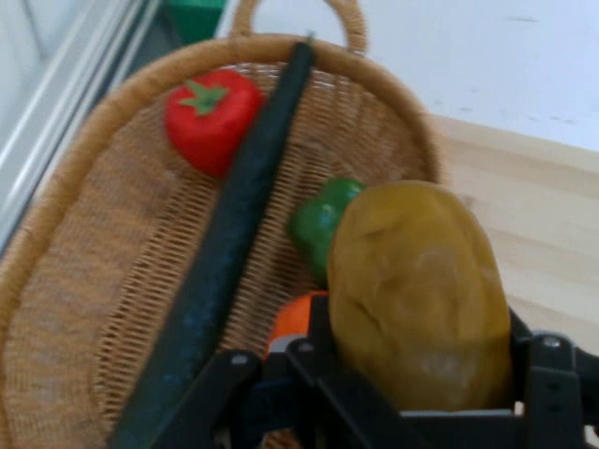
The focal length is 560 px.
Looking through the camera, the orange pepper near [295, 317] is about 321mm away.
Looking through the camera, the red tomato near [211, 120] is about 395mm away.
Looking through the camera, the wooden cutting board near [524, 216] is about 421mm away.
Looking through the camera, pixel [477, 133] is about 463mm away.
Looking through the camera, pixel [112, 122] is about 418mm away.
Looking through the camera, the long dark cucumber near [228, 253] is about 370mm away.
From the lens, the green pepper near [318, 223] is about 334mm away.
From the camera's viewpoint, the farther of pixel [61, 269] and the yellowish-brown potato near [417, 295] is pixel [61, 269].
